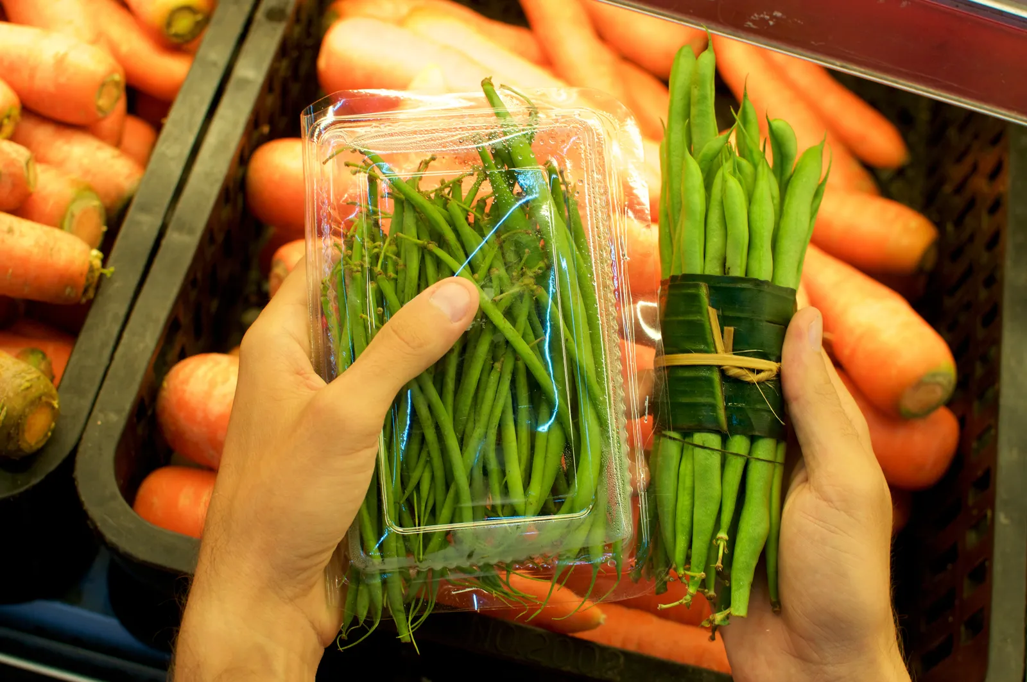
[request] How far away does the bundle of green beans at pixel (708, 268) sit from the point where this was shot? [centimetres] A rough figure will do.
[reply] about 39 centimetres
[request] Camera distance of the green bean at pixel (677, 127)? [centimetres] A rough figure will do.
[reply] about 41 centimetres
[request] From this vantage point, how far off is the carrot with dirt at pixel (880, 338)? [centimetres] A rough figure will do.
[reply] about 49 centimetres
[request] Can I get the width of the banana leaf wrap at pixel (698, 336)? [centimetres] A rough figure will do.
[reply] about 6 centimetres
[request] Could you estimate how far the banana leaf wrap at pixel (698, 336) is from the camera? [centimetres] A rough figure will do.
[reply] about 38 centimetres
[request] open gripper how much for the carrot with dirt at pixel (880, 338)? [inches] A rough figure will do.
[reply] about 2 inches
